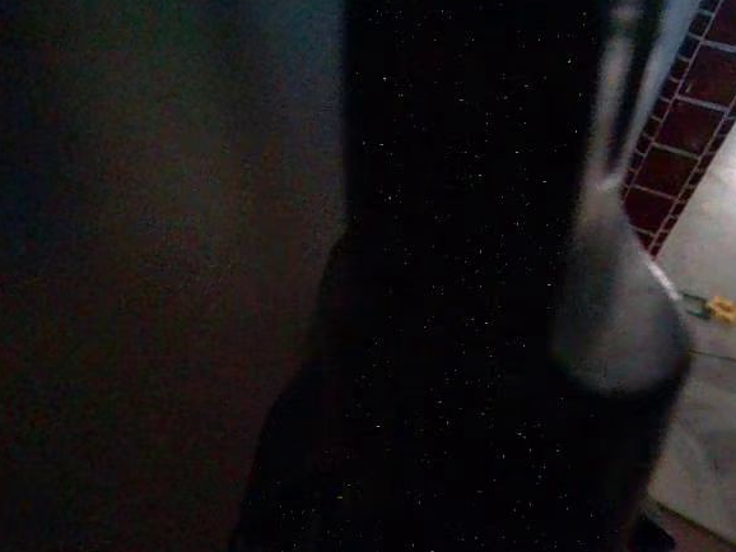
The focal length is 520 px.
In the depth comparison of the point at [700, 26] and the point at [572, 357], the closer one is the point at [572, 357].
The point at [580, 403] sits 64 mm from the camera.
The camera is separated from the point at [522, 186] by 67 mm.
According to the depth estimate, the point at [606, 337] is 65 mm from the camera.
